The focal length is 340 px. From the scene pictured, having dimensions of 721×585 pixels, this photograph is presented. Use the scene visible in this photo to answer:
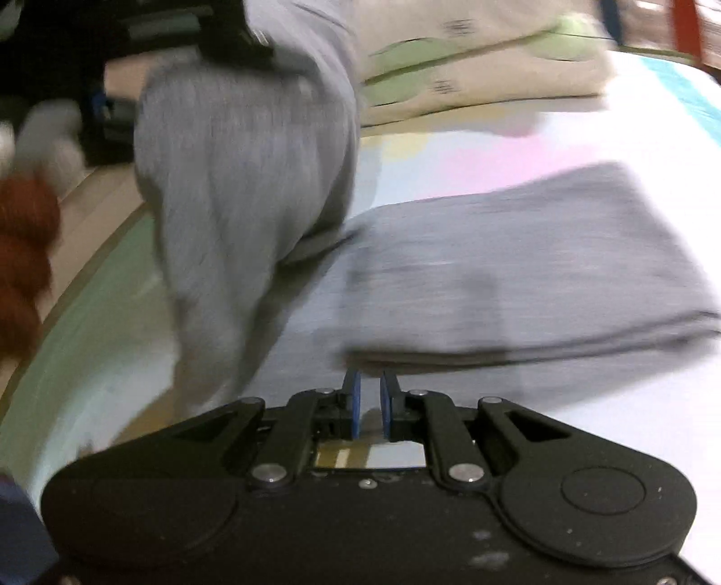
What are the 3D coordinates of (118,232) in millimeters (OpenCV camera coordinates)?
(-527, -144, 559)

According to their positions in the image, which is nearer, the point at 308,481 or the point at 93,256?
the point at 308,481

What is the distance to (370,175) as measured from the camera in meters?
0.357

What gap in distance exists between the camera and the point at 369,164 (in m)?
0.380

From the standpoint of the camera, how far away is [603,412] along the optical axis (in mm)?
118

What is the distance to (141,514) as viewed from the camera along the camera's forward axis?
0.038 m

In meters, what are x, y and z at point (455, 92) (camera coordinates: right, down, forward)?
(0.125, -0.303, 0.412)

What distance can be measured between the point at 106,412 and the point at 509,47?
2.091 feet

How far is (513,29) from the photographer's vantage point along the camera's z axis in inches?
11.86

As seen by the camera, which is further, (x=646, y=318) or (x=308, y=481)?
(x=646, y=318)

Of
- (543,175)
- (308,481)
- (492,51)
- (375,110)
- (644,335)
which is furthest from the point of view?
(375,110)

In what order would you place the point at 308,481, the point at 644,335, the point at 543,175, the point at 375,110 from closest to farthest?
the point at 308,481, the point at 644,335, the point at 543,175, the point at 375,110

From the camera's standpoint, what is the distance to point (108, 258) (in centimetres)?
55.4

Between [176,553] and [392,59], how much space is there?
54.7cm

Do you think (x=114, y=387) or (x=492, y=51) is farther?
(x=492, y=51)

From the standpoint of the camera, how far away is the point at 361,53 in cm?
41.3

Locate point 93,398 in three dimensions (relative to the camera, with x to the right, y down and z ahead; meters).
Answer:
(-0.300, 0.106, 0.265)

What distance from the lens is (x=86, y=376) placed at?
30.0cm

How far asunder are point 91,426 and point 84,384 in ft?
0.312

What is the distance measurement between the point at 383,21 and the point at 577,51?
10.80 inches

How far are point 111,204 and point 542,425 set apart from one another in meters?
0.759

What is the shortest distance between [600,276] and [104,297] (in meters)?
0.652

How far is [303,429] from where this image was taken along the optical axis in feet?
0.241
